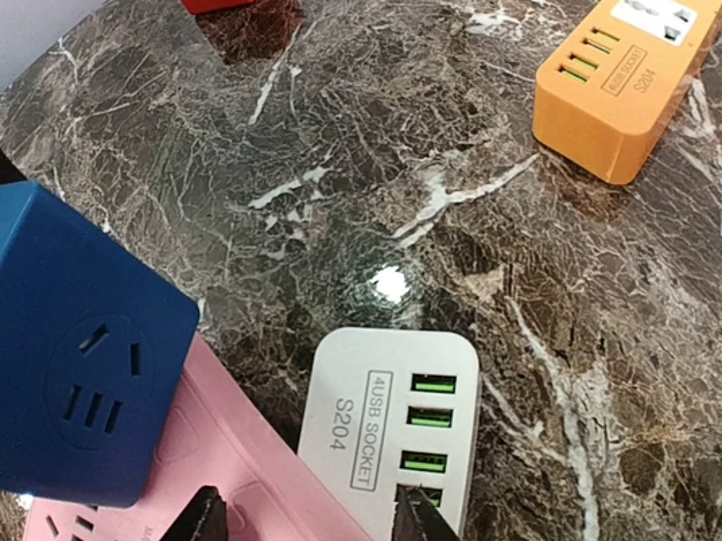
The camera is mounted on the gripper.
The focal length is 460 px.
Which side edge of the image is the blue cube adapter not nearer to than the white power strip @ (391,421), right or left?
Right.
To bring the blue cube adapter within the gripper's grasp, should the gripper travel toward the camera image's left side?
Yes.
